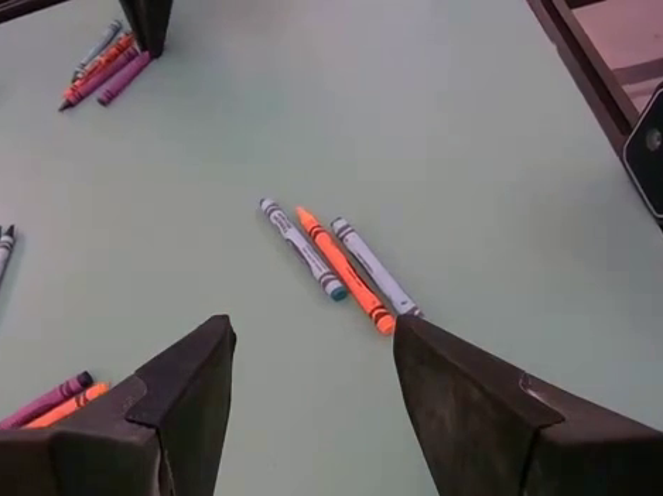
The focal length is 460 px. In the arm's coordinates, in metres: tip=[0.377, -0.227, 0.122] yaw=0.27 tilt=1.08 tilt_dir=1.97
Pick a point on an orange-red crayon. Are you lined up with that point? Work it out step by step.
Orange-red crayon: at (369, 303)
Where the gripper would land if lowered vertically: (358, 477)
Error right in the image ≈ 0.017 m
Error up in the image ≈ 0.072 m
Image right, in the arm's axes = (cos(yaw), sin(yaw)) = (cos(0.27), sin(0.27)) = (0.964, 0.267)
Image up, in the arm's axes = (-sin(yaw), cos(yaw)) = (-0.267, 0.964)
Move = error right * image right + error up * image up = 0.017 * (0.964, 0.267) + 0.072 * (-0.267, 0.964) = (-0.003, 0.074) m
Goal = tip + move = (0.377, -0.227) + (-0.003, 0.074) = (0.374, -0.153) m
Length of the move = sqrt((-0.003)^2 + 0.074^2) = 0.074 m
Lined up (within 0.02 m)? 0.074 >= 0.02, so no
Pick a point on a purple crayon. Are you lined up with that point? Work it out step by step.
Purple crayon: at (136, 65)
Where the gripper would land if lowered vertically: (358, 477)
Error right in the image ≈ -0.152 m
Error up in the image ≈ 0.349 m
Image right, in the arm's axes = (cos(yaw), sin(yaw)) = (cos(0.27), sin(0.27)) = (0.964, 0.267)
Image up, in the arm's axes = (-sin(yaw), cos(yaw)) = (-0.267, 0.964)
Move = error right * image right + error up * image up = -0.152 * (0.964, 0.267) + 0.349 * (-0.267, 0.964) = (-0.240, 0.296) m
Goal = tip + move = (0.377, -0.227) + (-0.240, 0.296) = (0.137, 0.069) m
Length of the move = sqrt((-0.240)^2 + 0.296^2) = 0.381 m
Lined up (within 0.02 m)? 0.381 >= 0.02, so no
